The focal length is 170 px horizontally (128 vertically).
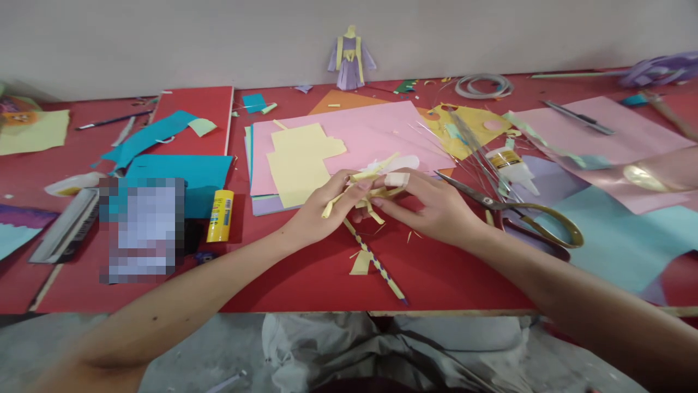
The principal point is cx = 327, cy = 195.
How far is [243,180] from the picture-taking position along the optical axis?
28.7cm

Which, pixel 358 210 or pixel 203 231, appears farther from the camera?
pixel 203 231

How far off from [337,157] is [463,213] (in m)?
0.200

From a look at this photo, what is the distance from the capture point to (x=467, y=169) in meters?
0.274

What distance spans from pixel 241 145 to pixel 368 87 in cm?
32.0

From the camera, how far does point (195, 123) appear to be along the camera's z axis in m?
0.332

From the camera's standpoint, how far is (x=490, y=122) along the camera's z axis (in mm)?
309

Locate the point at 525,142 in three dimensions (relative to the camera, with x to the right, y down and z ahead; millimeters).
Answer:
(339, -120, 293)

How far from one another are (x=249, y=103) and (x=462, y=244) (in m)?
0.492

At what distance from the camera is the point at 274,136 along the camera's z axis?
31.5cm

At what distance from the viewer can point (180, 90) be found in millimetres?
371

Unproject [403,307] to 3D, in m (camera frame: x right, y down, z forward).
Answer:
(0.088, 0.172, 0.198)

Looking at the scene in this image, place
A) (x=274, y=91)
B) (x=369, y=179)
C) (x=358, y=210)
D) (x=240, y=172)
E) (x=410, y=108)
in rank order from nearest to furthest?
(x=369, y=179), (x=358, y=210), (x=240, y=172), (x=410, y=108), (x=274, y=91)

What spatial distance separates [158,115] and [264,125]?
21.8 cm

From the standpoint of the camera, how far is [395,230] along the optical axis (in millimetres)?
236

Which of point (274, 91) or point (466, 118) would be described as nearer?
point (466, 118)

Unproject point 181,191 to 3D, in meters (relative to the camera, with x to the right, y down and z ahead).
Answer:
(-0.213, -0.006, 0.248)

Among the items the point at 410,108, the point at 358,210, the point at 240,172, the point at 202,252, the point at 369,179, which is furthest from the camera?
the point at 410,108

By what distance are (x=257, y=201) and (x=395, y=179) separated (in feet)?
0.671

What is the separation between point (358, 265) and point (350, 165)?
19.6 centimetres

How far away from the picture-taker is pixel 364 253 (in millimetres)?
219

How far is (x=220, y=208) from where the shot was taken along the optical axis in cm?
24.5

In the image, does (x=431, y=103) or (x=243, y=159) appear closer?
(x=243, y=159)
